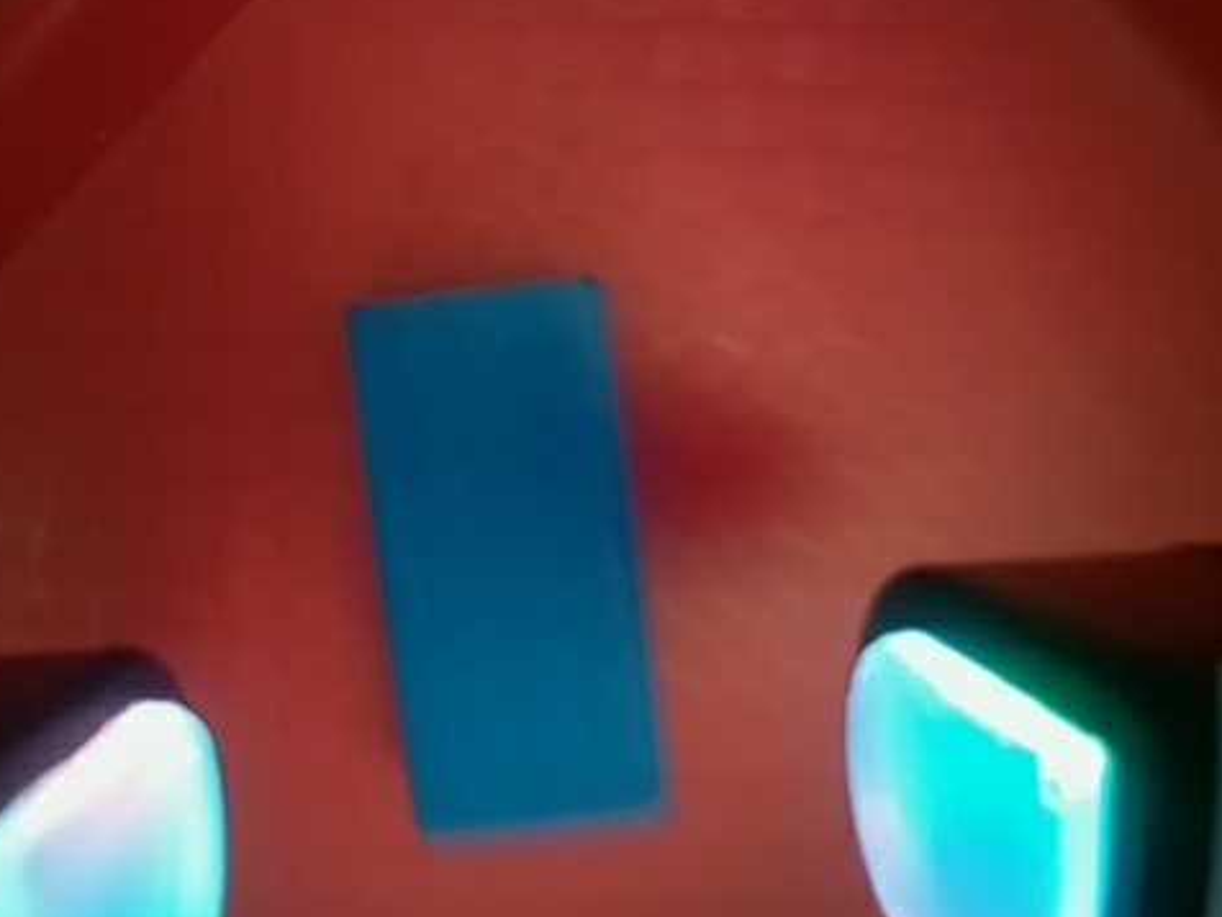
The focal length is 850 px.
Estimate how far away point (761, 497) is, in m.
0.134
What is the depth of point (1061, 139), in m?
0.136
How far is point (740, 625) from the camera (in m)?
0.133
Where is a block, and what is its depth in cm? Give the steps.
Location: (504, 548)
Edges: (472, 292), (542, 825)
Size in the image = √((542 − 472)² + (825 − 292)²) = 538 px
Physical size ≈ 7.0 cm
Depth = focal length × physical size / size in the image = 850 × 7.0 / 538 = 11.1 cm
